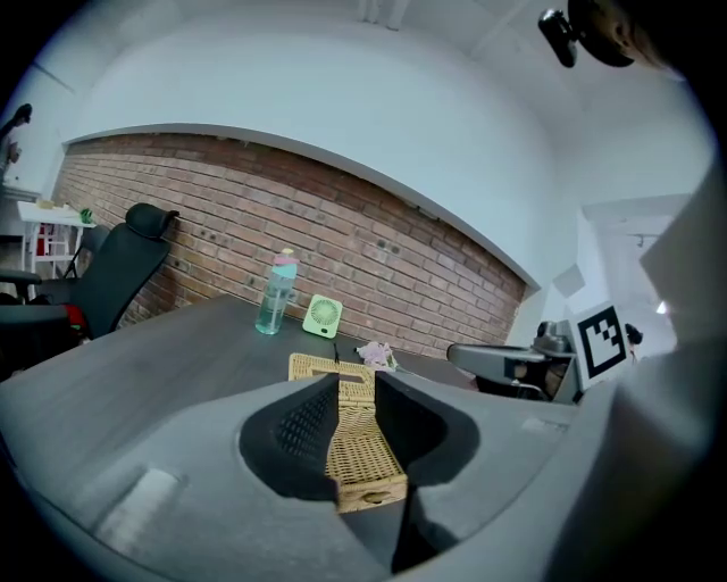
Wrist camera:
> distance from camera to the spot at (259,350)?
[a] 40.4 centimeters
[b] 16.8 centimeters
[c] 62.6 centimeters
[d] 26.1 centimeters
[a] 40.4 centimeters
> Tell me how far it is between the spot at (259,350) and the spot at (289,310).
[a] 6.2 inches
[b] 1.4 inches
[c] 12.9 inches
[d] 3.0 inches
[c] 12.9 inches
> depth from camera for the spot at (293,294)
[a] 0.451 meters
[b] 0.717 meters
[b] 0.717 meters
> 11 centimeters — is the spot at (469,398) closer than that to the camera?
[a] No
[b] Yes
[b] Yes
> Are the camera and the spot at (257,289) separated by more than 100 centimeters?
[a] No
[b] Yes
[a] No
